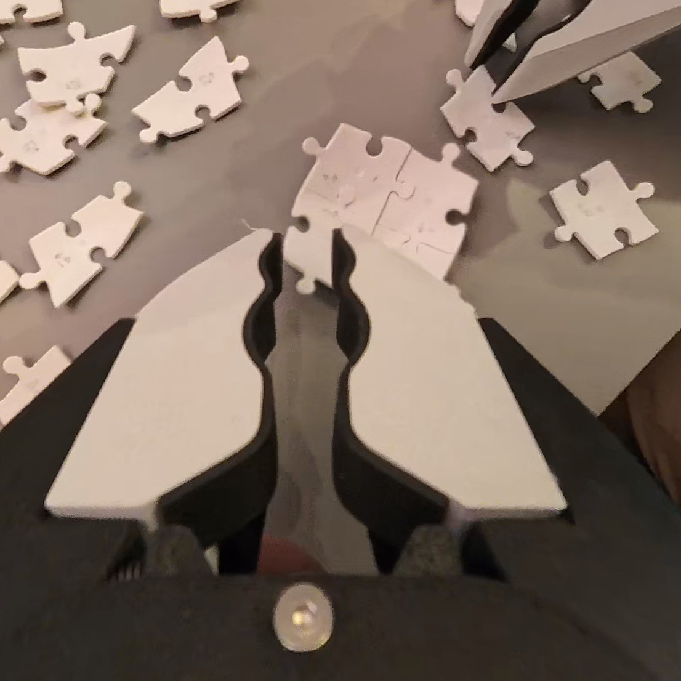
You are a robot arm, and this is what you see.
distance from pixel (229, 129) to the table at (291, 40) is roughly 4 centimeters
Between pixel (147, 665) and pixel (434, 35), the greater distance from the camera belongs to pixel (434, 35).
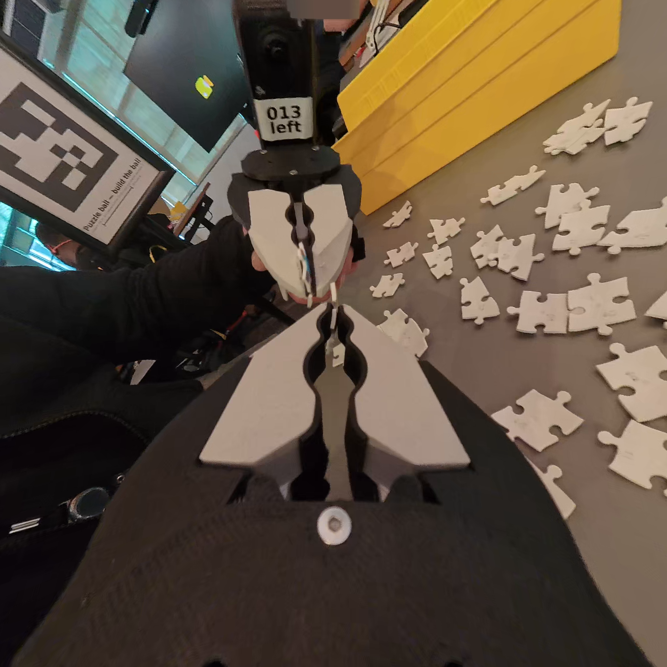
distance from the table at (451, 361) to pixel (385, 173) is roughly 26 centimeters
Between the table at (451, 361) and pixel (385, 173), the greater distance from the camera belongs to pixel (385, 173).
